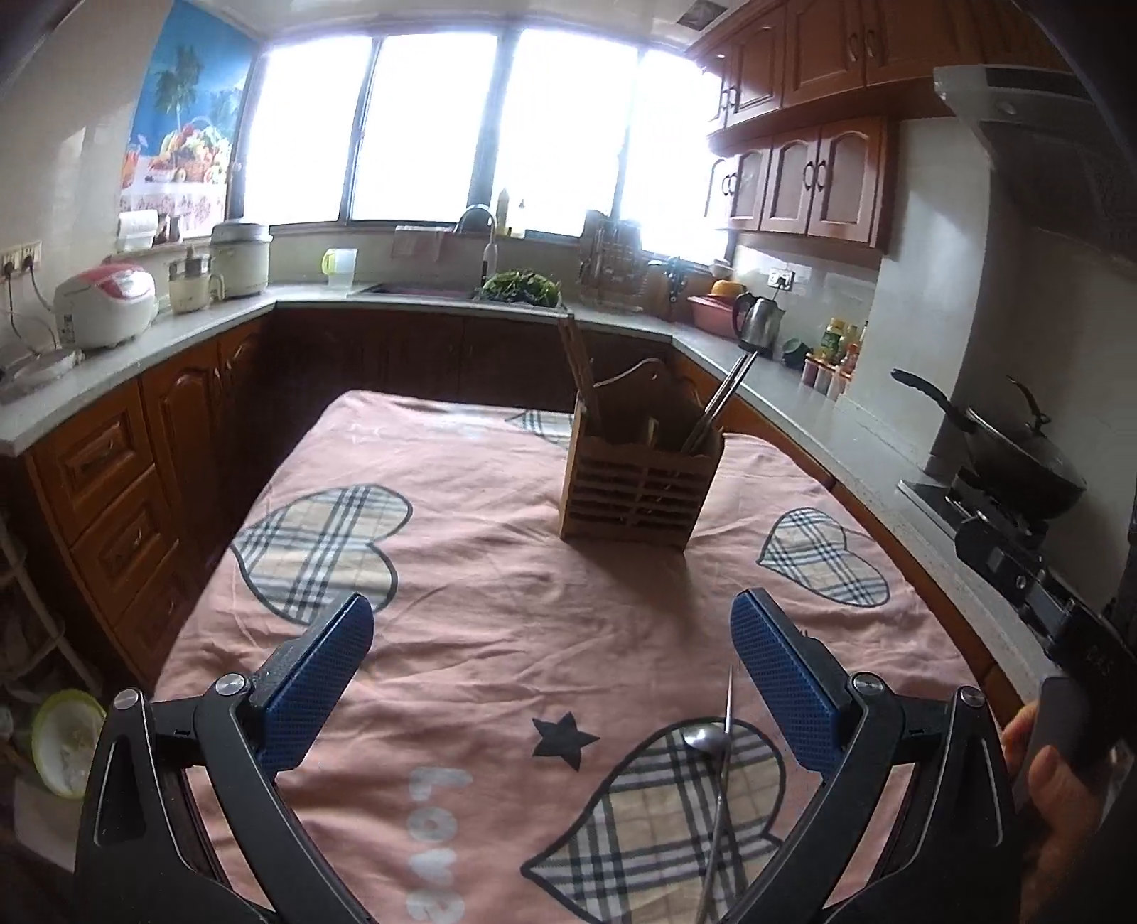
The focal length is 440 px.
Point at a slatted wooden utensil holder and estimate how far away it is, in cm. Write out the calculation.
Location: (625, 492)
Edges: (631, 542), (659, 361)
Size in the image = sqrt((659 - 631)^2 + (542 - 361)^2) = 183 px
Actual size ≈ 19.1 cm
Depth = focal length * actual size / size in the image = 440 * 19.1 / 183 = 45.9 cm
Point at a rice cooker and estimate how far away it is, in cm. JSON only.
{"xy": [239, 248], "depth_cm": 115.8}
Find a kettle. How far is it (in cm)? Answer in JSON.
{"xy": [755, 332], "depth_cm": 147.5}
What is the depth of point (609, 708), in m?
0.28
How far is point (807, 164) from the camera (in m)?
0.96
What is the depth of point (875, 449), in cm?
75.4
